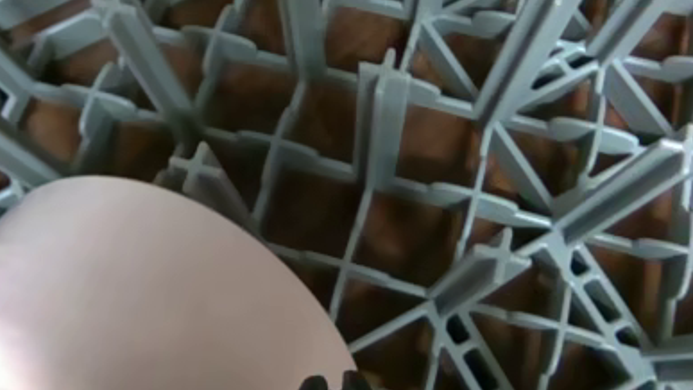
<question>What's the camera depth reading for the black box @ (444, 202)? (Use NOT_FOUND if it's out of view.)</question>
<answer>NOT_FOUND</answer>
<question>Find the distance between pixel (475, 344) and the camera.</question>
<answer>The range from the camera to pixel (475, 344) is 7.9 inches.</answer>
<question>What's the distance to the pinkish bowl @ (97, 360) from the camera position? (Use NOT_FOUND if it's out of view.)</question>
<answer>The range from the camera to the pinkish bowl @ (97, 360) is 3.8 inches.</answer>
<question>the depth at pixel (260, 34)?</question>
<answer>Judging by eye, pixel (260, 34) is 9.7 inches from the camera.</answer>
